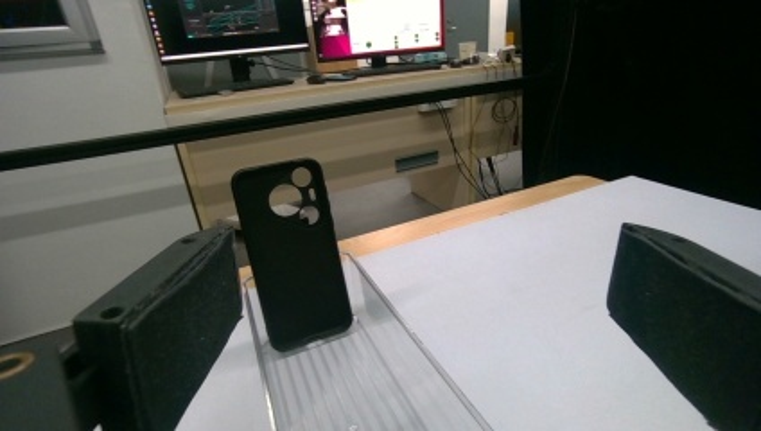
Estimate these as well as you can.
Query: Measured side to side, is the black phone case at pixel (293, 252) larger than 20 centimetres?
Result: no
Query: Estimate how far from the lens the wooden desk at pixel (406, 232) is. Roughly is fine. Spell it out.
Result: sixty centimetres
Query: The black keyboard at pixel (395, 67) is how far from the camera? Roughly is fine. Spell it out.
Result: one hundred seventy-five centimetres
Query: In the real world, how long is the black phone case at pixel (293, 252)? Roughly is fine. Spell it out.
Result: sixteen centimetres
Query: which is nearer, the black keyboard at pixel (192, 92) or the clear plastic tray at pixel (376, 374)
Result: the clear plastic tray
